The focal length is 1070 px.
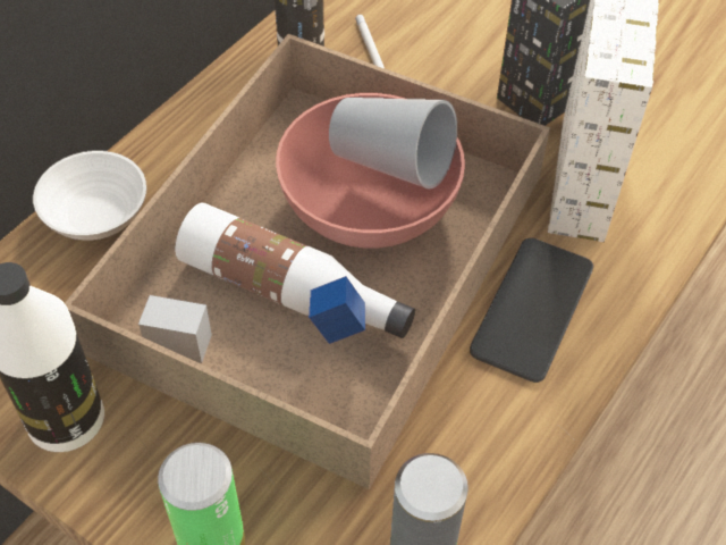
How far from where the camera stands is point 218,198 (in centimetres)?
109.9

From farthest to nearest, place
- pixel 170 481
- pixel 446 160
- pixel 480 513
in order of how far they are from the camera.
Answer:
pixel 446 160
pixel 480 513
pixel 170 481

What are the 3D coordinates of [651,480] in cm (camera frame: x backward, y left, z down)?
(-183.1, -49.8, 35.9)

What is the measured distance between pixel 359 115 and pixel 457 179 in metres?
0.116

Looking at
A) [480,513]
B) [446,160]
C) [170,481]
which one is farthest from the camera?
[446,160]

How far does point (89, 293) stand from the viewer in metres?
0.953

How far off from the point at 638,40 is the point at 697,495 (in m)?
1.105

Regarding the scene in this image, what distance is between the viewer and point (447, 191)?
106.4 cm

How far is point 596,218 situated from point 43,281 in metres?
0.543

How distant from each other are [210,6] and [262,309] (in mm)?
650

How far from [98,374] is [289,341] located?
17.7cm

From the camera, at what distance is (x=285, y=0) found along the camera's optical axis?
112.6 centimetres

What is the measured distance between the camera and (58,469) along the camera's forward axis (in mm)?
919

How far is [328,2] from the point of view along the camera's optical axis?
4.233 ft

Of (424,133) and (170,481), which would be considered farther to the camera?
(424,133)

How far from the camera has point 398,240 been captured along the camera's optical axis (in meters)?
1.007

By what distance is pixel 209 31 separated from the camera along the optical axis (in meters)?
1.535

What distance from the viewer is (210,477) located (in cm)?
77.0

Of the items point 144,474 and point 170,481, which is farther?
point 144,474

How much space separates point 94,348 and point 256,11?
801 mm

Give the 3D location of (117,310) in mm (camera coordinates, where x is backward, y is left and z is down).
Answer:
(-1015, 233, 36)

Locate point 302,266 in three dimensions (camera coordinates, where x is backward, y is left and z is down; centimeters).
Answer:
(-97.4, 5.5, -0.6)
